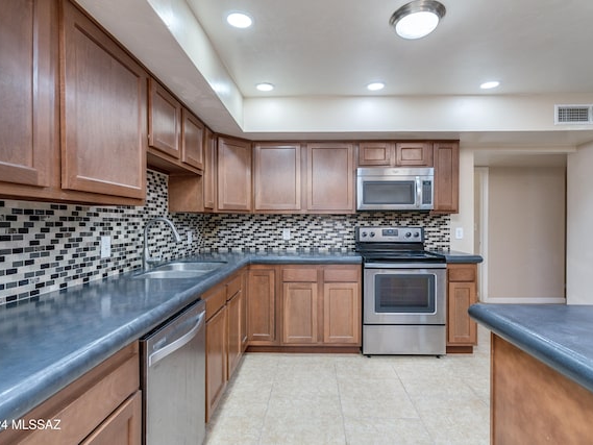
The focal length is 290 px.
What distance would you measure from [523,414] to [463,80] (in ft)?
8.02

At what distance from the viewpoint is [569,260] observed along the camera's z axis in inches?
129

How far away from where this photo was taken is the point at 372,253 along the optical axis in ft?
9.66

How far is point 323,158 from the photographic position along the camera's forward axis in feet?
9.86

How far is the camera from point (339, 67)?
223cm

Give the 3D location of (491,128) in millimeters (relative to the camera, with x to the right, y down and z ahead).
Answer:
(1818, -874, 2677)

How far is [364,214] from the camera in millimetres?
3217

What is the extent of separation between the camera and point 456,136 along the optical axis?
2.84 metres

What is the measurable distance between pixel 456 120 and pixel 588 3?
3.84 feet

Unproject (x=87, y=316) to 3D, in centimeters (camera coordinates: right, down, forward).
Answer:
(-72, 32, 103)

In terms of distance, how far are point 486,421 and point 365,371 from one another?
2.84 ft

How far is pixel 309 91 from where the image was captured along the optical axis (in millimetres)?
2656

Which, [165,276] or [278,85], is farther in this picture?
[278,85]

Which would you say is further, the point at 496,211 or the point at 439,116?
the point at 496,211

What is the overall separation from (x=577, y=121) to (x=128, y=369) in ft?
12.4

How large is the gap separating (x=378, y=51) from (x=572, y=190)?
296 cm

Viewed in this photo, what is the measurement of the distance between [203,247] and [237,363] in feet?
4.45

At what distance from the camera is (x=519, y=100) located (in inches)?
104

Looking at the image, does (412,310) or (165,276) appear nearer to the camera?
(165,276)

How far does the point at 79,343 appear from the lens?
2.59 feet

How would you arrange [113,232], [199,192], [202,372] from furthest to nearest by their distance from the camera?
[199,192], [113,232], [202,372]

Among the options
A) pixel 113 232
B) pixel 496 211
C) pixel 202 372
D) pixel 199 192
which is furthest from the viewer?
pixel 496 211

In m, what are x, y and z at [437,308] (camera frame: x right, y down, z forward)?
(1.29, 0.79, 2.64)
